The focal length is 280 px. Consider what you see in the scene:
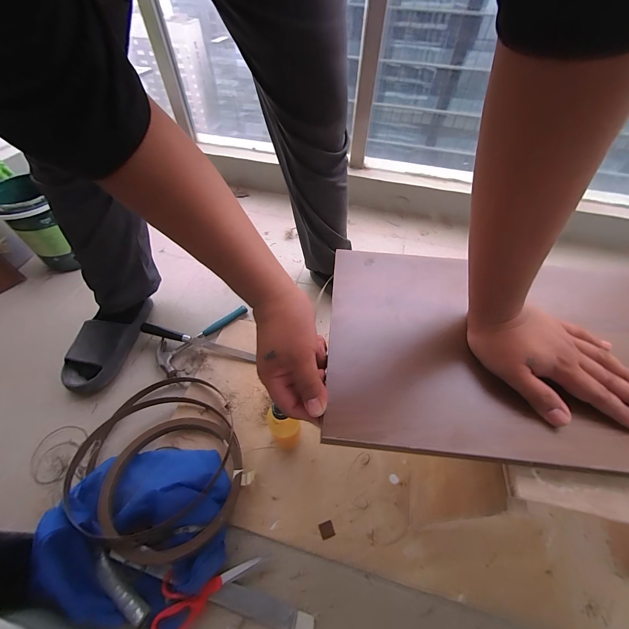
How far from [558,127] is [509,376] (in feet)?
0.691

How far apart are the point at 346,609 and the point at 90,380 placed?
65.2 centimetres

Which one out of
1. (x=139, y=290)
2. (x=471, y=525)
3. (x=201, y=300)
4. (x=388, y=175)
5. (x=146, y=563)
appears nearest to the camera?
(x=146, y=563)

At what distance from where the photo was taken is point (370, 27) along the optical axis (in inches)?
28.99

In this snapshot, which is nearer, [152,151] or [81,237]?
[152,151]

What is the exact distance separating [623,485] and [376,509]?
1.179 ft

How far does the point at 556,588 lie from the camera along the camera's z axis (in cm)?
44.2

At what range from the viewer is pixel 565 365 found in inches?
10.67

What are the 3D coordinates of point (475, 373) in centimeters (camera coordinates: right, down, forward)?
(17.7, 6.4, 30.9)

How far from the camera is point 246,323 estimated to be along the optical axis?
0.752 meters

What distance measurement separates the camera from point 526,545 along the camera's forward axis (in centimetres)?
47.2

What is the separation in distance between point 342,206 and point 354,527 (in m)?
0.630

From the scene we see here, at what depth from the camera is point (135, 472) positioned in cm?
50.5

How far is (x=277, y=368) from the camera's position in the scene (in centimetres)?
27.0

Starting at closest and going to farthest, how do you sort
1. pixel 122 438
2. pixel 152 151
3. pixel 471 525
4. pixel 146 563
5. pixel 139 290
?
pixel 152 151, pixel 146 563, pixel 471 525, pixel 122 438, pixel 139 290

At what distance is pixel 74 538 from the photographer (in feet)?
1.393

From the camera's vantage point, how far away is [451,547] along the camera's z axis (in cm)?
47.2

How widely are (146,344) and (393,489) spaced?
2.131ft

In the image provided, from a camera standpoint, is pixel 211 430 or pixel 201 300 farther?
pixel 201 300

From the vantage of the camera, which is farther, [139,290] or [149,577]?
[139,290]

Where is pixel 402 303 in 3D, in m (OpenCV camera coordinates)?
(0.113, -0.014, 0.359)

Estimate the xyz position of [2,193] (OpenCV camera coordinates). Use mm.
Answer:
(-768, -297, 690)

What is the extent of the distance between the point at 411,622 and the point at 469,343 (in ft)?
1.434
